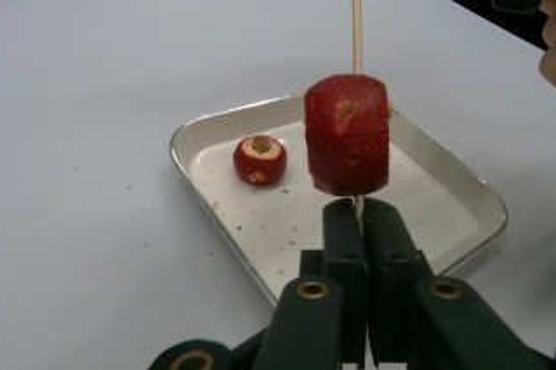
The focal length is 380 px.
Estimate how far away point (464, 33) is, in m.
0.458
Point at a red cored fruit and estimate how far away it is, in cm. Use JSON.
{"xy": [259, 153], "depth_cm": 20.4}
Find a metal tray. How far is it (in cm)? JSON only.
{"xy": [449, 205], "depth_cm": 22.9}
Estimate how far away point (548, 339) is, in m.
0.179
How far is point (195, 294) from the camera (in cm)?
16.2
